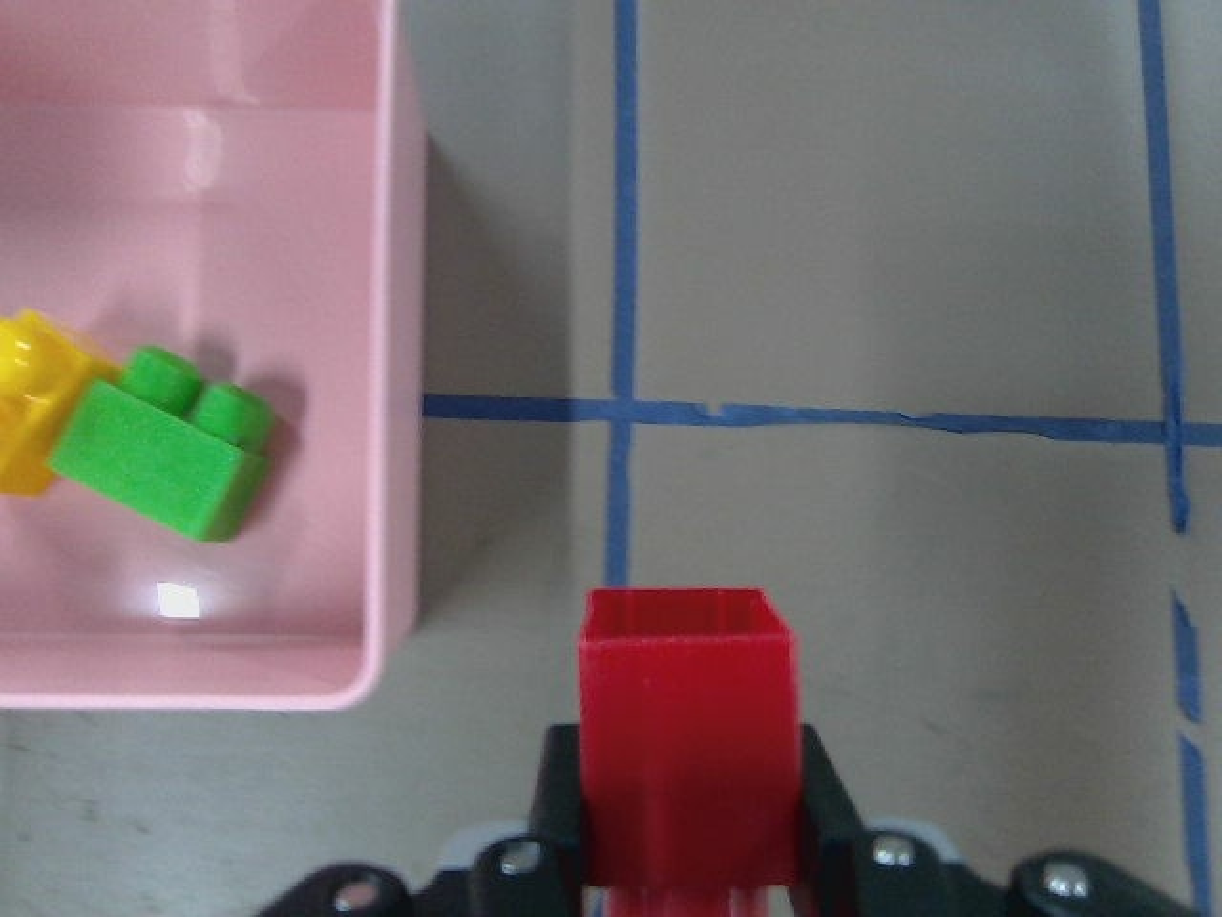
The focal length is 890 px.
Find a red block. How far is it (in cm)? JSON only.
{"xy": [690, 669], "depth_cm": 12.3}
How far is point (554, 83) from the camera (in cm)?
37.2
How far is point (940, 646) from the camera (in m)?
0.360
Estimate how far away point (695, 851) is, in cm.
12.4
